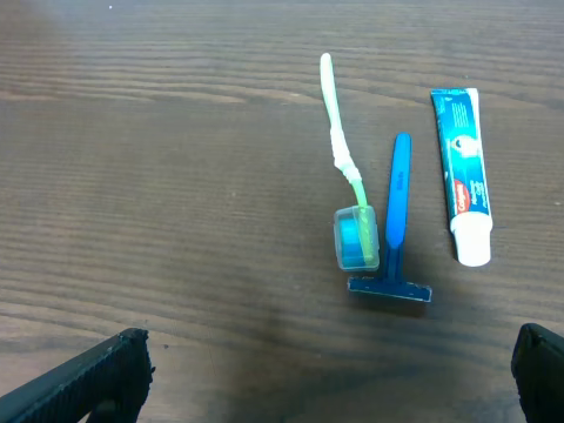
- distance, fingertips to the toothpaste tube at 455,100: 215 millimetres
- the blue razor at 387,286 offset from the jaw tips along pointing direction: 88 millimetres
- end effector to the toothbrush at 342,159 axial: 170 millimetres
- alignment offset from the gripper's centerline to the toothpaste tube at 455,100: right 89 millimetres / up 27 millimetres
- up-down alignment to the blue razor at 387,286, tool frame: down 48 millimetres
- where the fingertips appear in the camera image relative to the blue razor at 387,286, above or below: below
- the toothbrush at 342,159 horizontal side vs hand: right
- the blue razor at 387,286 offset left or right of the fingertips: right 33 millimetres
